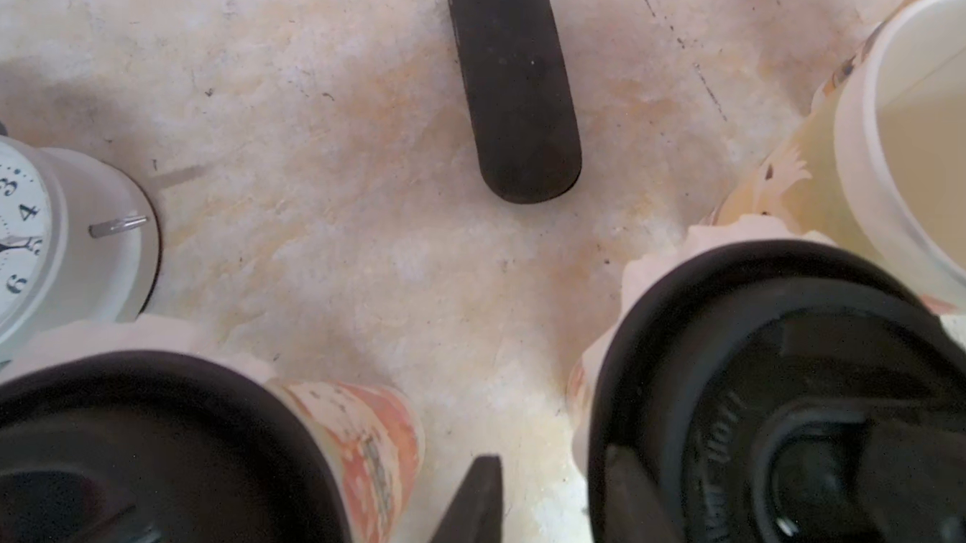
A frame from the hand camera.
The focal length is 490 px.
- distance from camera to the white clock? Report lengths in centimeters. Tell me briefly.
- Approximately 21.8cm.
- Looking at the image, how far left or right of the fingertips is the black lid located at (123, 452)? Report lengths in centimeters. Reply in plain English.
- 6.8cm left to line up with the black lid located at (123, 452).
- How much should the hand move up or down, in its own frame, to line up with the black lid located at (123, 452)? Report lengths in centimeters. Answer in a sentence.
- I'd say 2.0cm up.
